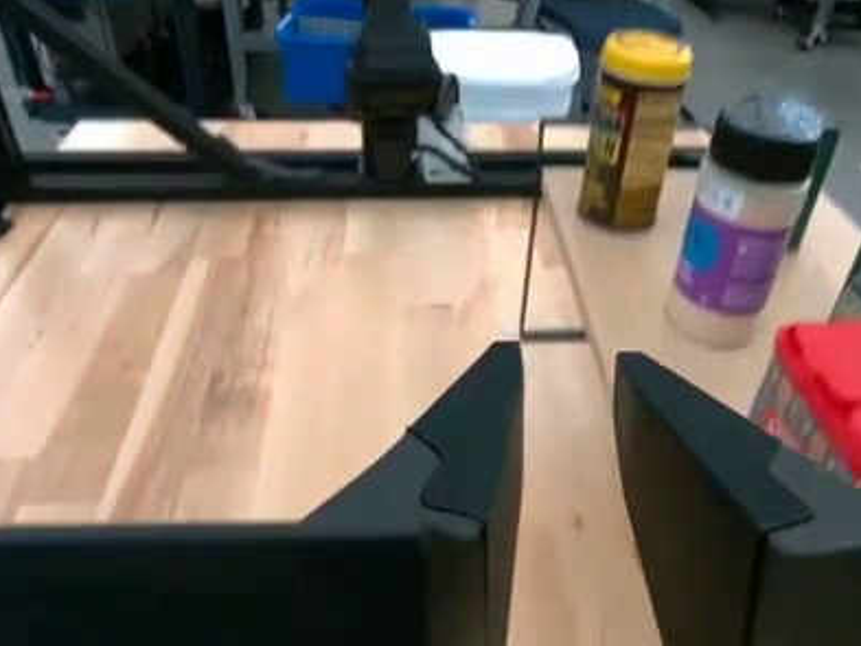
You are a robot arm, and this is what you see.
best vertical move in the frame to get closer to the yellow lid: up
Horizontal side of the fingertips where the yellow lid appears: right
